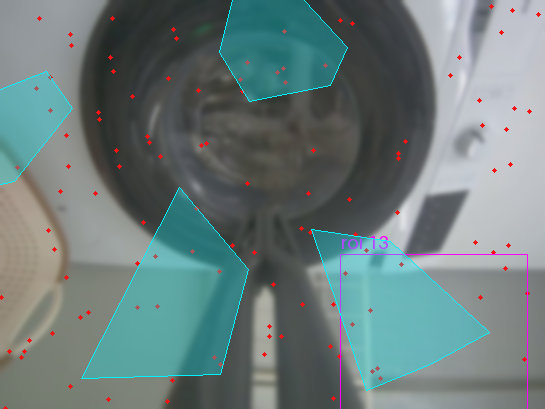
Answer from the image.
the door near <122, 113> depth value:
39 centimeters
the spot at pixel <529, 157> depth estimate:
47 centimeters
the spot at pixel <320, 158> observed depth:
47 centimeters
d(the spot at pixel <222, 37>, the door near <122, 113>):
18 centimeters
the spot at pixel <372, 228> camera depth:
45 centimeters
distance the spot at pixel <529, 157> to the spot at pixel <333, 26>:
42 centimeters
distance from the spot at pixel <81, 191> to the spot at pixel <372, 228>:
52 centimeters
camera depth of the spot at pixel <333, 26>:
32 centimeters
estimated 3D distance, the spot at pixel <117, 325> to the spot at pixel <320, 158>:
84 centimeters
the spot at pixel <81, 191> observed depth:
50 centimeters
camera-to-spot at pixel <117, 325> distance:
87 centimeters
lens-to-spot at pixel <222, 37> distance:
36 centimeters
